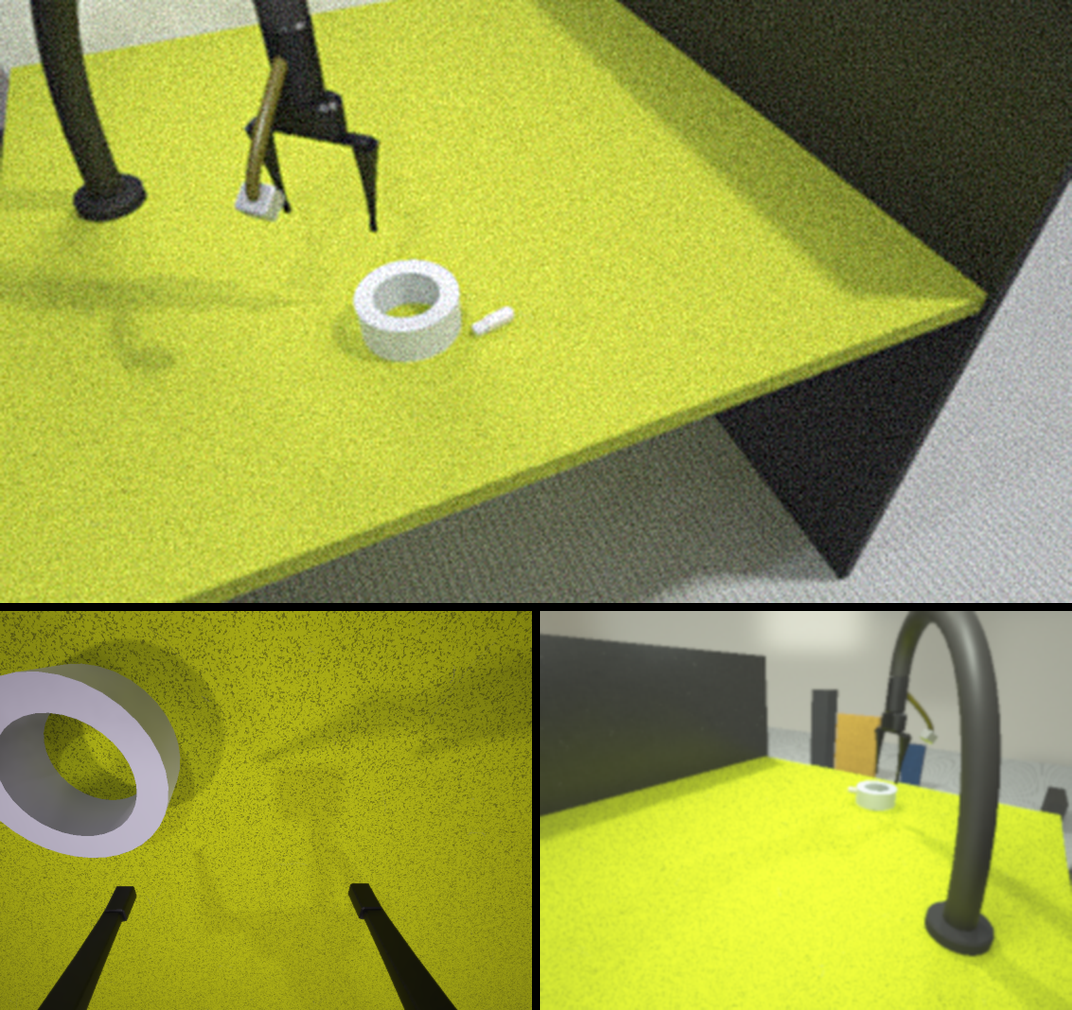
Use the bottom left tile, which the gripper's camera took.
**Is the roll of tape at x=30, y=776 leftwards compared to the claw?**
Yes

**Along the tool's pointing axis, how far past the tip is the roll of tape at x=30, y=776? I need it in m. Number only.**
0.08

